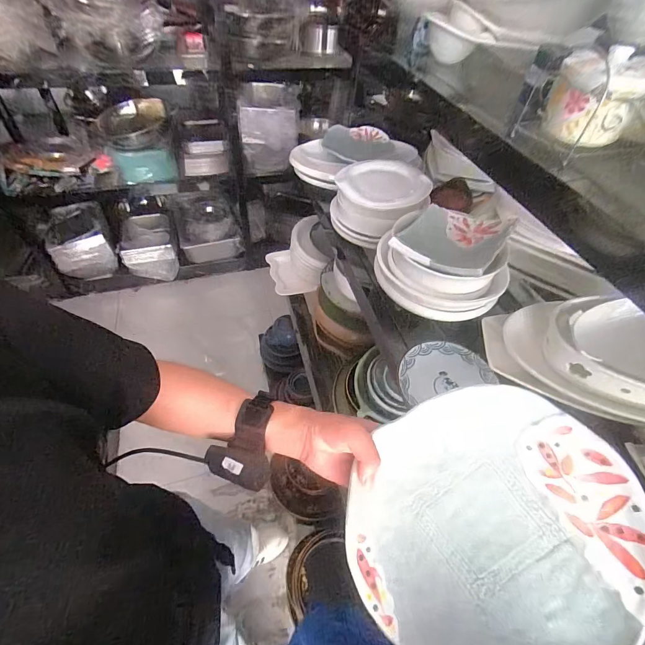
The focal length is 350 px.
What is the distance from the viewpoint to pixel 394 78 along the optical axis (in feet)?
3.731

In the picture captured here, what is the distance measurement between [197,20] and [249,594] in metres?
2.404

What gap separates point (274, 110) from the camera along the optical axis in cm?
161.7

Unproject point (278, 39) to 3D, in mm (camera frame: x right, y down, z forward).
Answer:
(-184, -1177, 1445)

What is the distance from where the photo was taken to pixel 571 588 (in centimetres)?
29.7

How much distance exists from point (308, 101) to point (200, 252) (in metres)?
1.116

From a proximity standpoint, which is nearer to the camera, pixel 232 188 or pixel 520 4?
pixel 520 4

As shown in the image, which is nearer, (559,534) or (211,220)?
(559,534)

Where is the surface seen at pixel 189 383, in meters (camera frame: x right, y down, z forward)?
(-0.156, 0.071, 0.406)

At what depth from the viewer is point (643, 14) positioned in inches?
15.90

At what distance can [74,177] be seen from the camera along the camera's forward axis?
5.504 ft

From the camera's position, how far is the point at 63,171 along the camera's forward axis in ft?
5.442

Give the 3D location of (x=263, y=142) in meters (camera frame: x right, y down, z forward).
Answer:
(-0.291, -0.895, 1.726)

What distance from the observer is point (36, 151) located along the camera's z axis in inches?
64.05

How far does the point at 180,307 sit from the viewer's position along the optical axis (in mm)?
2247

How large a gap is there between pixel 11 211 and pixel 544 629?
8.150 feet

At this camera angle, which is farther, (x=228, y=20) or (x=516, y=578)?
(x=228, y=20)

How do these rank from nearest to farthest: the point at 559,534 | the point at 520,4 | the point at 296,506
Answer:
1. the point at 559,534
2. the point at 520,4
3. the point at 296,506

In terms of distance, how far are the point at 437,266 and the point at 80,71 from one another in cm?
191.5

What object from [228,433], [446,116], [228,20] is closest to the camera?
[228,433]

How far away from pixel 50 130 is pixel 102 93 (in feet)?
1.768

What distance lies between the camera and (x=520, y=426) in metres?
0.328

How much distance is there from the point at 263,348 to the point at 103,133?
4.385 ft
